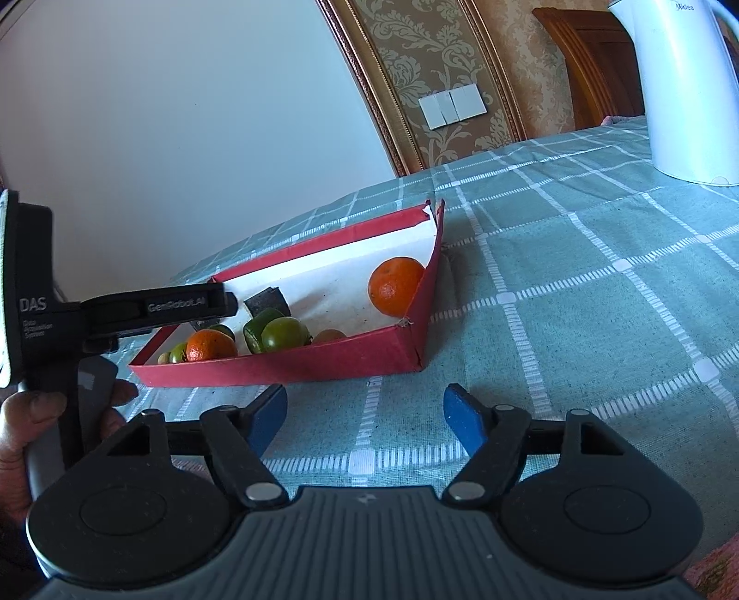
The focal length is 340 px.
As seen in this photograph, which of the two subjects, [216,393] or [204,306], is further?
[216,393]

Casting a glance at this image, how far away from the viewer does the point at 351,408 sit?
194mm

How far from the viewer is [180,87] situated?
0.72m

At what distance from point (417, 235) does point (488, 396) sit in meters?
0.21

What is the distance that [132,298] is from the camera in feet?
0.49

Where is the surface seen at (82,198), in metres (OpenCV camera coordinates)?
(-0.936, -0.364, 0.813)

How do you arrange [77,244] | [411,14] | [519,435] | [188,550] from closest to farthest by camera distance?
1. [188,550]
2. [519,435]
3. [411,14]
4. [77,244]

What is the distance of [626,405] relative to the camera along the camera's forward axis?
118mm

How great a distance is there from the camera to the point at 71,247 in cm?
86.6

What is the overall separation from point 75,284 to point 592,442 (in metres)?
1.40

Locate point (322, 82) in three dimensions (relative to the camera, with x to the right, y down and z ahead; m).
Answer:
(-0.114, -0.590, 0.762)

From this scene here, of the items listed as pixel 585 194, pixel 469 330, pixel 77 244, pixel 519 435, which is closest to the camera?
pixel 519 435

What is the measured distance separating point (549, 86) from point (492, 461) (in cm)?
116.7

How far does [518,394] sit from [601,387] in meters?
0.04

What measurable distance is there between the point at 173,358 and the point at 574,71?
115.9 cm

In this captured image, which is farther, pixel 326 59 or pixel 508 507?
pixel 326 59

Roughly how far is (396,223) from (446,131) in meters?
0.62

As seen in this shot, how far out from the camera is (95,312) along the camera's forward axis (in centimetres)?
13.9

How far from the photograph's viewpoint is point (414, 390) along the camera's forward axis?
186mm

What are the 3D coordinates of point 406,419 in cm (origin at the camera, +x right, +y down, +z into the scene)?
(2.1, 5.7, 17.0)

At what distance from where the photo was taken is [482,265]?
0.26 m

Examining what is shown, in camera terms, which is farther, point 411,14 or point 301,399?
point 411,14

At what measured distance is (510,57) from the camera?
755mm
